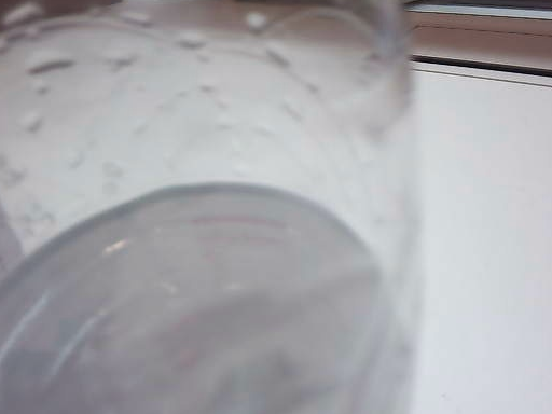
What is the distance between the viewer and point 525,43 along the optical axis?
45.7 centimetres

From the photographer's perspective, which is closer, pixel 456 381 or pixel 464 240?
pixel 456 381

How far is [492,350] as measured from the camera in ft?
0.648

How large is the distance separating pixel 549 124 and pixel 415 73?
0.137 m

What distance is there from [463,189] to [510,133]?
0.076 m

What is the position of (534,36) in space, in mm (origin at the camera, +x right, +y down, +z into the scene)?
(247, -163, 468)

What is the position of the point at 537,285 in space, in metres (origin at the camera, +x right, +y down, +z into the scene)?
(0.120, 0.036, 0.222)

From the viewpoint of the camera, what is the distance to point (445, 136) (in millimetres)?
342

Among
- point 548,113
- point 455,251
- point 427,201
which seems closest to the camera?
point 455,251

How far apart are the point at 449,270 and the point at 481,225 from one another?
0.133 ft

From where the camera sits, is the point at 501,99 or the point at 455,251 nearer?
the point at 455,251

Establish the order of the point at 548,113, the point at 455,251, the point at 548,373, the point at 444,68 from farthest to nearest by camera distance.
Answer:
the point at 444,68, the point at 548,113, the point at 455,251, the point at 548,373

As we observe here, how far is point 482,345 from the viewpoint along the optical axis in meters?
0.200

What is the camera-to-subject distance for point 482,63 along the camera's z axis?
1.430 ft

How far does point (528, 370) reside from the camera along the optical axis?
0.188 meters

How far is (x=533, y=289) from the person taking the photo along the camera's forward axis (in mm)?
220

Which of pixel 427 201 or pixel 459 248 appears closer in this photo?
pixel 459 248

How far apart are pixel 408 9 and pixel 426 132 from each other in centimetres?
30.9

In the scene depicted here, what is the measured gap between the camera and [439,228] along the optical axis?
0.868 feet

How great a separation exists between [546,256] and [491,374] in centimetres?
7.9

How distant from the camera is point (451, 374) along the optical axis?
192 mm

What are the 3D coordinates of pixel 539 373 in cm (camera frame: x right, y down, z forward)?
(10.2, 6.4, 18.6)

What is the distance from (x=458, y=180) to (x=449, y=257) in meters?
0.071
